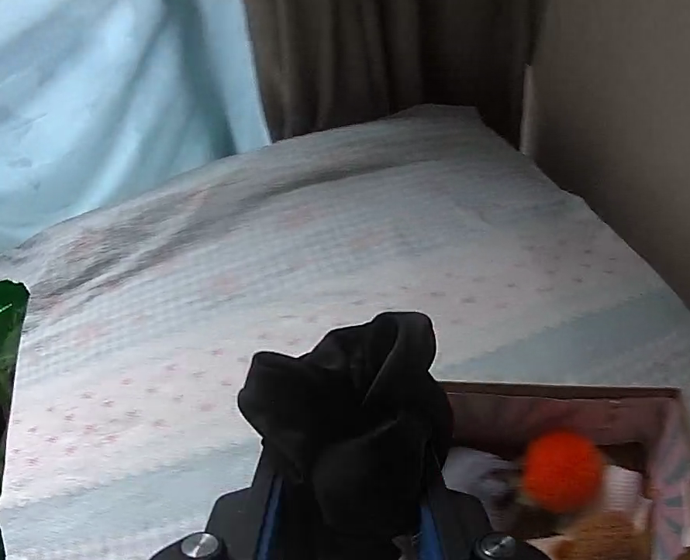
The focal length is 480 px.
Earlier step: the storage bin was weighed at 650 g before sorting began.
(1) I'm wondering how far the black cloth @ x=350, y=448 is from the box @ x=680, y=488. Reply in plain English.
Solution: About 34.5 centimeters, straight-line.
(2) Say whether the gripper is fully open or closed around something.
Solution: closed around something
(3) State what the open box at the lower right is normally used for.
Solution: storing small items
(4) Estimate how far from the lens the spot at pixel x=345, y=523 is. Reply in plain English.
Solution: About 9.1 centimeters.
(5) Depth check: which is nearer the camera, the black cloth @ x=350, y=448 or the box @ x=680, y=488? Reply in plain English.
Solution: The black cloth.
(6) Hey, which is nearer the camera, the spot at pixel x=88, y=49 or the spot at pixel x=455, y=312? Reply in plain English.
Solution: It looks like the spot at pixel x=455, y=312 is nearer.
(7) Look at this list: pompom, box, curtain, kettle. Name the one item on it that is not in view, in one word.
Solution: kettle
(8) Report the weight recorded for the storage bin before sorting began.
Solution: 650 g
